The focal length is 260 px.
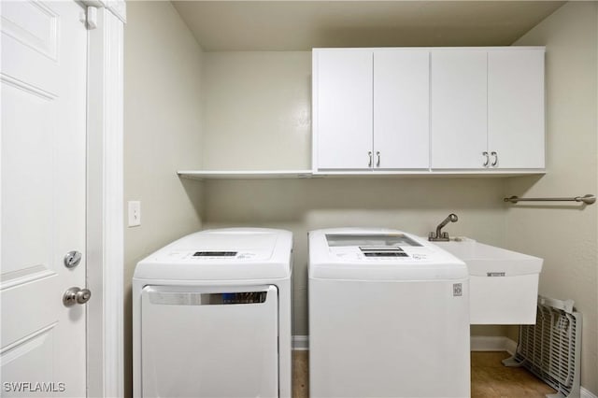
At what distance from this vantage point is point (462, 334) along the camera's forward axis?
1.11m

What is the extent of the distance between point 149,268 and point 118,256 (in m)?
0.15

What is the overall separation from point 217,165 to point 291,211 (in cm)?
71

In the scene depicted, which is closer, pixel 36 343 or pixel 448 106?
pixel 36 343

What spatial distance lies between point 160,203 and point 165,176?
0.54 feet

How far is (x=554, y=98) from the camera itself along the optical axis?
161 centimetres

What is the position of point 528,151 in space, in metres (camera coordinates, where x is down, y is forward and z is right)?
(-0.30, 1.62, 1.46)

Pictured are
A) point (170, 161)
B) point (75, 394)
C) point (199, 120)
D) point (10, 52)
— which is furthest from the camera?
point (199, 120)

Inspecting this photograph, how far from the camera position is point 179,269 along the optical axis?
1.05 metres

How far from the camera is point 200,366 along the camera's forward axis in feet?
3.41

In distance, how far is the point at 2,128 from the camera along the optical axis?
75 centimetres

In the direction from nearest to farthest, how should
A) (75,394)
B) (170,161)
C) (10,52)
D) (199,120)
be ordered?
(10,52) < (75,394) < (170,161) < (199,120)

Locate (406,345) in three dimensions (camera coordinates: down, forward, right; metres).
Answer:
(0.64, 1.11, 0.47)

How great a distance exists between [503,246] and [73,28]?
9.39 feet

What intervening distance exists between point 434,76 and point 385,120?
411 mm

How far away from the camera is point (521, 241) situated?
1.87 meters

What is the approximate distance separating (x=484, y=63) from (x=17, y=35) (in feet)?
7.32

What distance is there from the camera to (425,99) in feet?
5.32

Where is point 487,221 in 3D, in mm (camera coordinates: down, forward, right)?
(182, 2027, 1494)

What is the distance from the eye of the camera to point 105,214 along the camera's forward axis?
1.02 m

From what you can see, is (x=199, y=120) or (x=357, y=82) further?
(x=199, y=120)

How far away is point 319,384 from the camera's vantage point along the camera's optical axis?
3.71 feet

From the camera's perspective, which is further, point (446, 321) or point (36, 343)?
point (446, 321)
